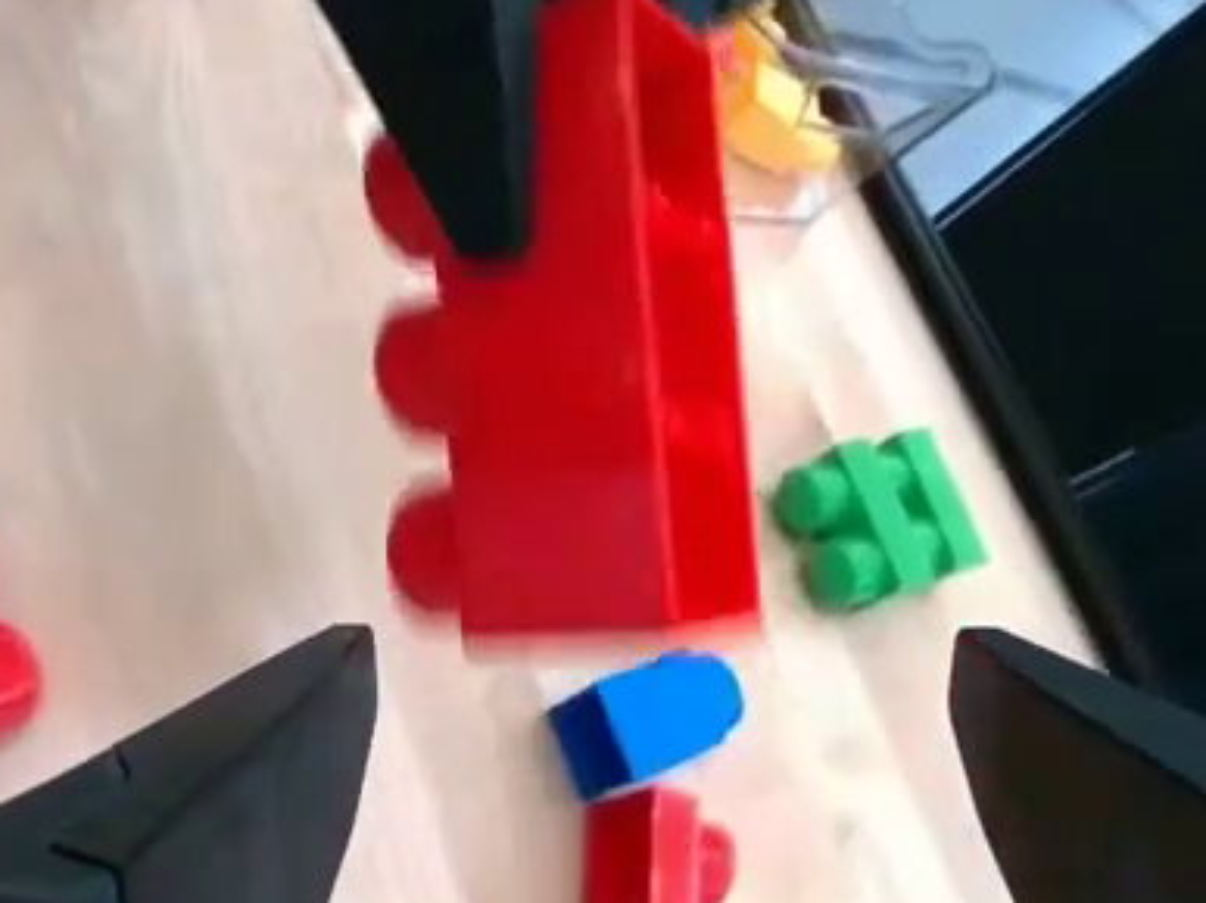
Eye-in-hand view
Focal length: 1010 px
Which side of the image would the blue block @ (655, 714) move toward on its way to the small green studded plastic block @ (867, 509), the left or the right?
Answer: right
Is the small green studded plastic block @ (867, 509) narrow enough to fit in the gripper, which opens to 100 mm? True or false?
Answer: True.
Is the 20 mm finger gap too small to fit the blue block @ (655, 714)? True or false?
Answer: True.
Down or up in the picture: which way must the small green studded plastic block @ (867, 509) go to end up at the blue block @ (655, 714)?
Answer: down
